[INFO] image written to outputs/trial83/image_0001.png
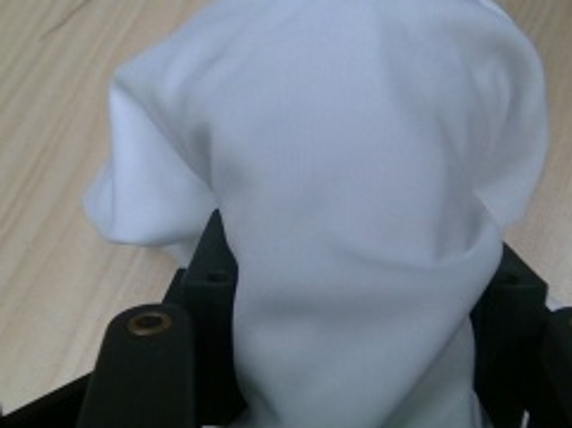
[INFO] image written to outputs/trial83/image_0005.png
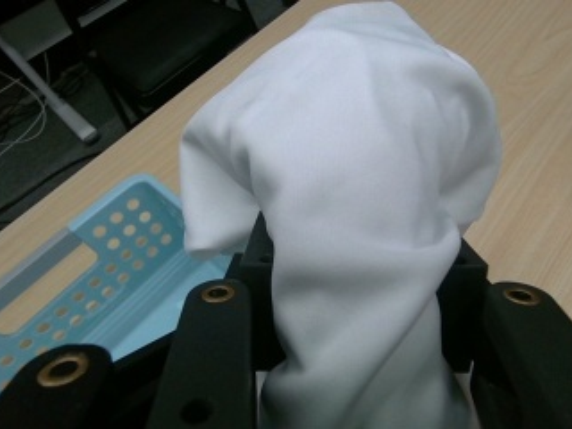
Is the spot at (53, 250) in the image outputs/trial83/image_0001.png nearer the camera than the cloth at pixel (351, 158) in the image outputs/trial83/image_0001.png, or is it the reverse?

The cloth at pixel (351, 158) in the image outputs/trial83/image_0001.png

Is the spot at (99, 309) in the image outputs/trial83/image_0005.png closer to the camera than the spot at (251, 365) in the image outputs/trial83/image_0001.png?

No

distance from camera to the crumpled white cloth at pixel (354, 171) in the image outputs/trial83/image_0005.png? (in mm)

67 mm

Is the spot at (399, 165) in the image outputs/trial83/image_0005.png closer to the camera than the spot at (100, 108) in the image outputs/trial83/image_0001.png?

Yes

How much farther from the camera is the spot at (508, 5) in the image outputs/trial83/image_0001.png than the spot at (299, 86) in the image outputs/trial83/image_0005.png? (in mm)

89 mm

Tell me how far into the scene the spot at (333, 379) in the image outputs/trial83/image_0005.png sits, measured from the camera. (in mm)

67 mm

